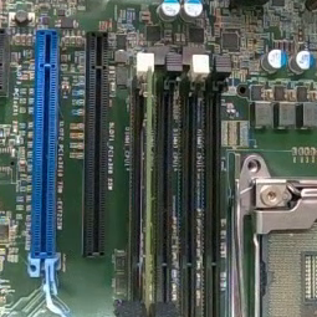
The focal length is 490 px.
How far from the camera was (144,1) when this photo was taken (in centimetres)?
20.7

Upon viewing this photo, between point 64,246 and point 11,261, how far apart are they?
22 mm

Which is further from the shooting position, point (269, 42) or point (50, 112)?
point (269, 42)

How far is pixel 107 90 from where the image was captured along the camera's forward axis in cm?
20.1

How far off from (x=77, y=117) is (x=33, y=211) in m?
0.043

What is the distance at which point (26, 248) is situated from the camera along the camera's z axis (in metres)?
0.197

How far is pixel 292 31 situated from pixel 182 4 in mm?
51

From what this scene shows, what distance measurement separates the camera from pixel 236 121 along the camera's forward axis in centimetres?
21.3

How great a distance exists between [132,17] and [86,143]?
0.057 meters

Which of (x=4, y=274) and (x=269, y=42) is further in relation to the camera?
(x=269, y=42)

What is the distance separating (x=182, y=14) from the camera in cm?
20.6

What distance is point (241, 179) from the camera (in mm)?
211

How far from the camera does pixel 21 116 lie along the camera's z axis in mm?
198

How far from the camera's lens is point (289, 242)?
21.2 centimetres

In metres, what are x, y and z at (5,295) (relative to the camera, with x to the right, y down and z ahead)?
(-0.062, 0.055, 0.195)

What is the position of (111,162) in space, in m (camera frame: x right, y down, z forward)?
(-0.020, 0.001, 0.203)

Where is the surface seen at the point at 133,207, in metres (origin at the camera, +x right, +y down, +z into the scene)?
(-0.011, 0.020, 0.204)

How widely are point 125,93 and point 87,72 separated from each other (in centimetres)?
1.8

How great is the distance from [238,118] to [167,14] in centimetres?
5.4

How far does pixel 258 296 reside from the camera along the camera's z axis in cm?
20.8
